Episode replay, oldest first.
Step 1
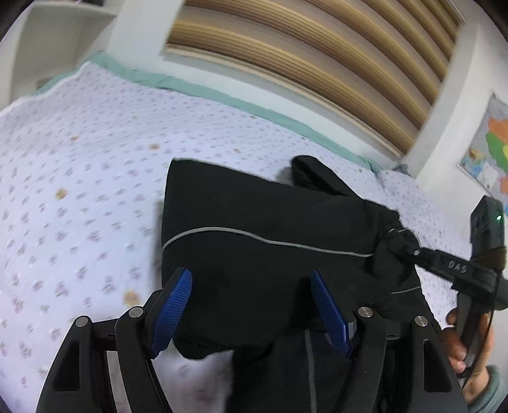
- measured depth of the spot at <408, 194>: 84.2 cm.
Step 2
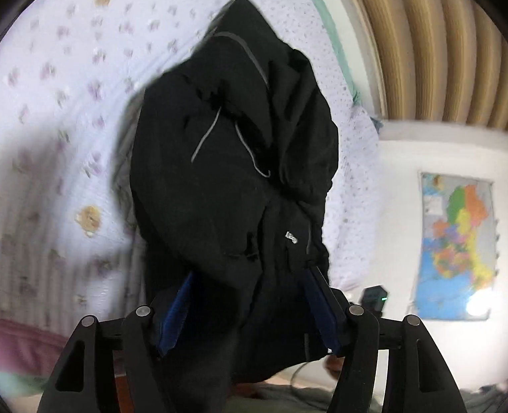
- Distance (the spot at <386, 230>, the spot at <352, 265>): 42.8 cm.
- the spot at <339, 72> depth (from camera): 76.5 cm.
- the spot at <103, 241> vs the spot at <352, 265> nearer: The spot at <103, 241>.
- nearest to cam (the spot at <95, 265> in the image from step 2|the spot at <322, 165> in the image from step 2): The spot at <95, 265> in the image from step 2.
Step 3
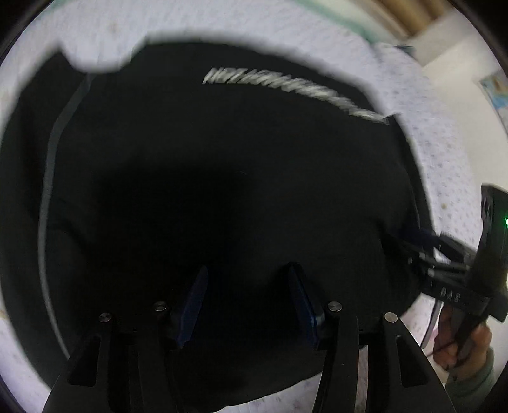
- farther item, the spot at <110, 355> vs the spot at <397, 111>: The spot at <397, 111>.
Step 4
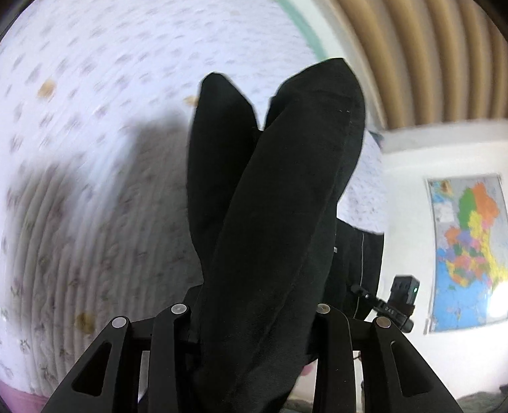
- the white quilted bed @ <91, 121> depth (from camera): 16.1 cm.
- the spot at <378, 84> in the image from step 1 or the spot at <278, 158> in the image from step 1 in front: The spot at <278, 158> in the image from step 1.
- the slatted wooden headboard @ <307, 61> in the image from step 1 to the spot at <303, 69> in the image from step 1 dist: 4.6 cm.
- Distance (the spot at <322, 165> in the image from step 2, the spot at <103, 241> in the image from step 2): 34.3 cm.
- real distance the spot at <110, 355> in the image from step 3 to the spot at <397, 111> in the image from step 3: 80.1 cm.
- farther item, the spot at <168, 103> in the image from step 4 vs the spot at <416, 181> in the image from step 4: The spot at <416, 181> in the image from step 4.
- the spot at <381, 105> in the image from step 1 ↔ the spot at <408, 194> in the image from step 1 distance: 49.2 cm.
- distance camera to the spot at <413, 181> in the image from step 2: 105.6 cm.
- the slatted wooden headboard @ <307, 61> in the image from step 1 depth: 73.3 cm.
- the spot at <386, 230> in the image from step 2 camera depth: 107.5 cm.
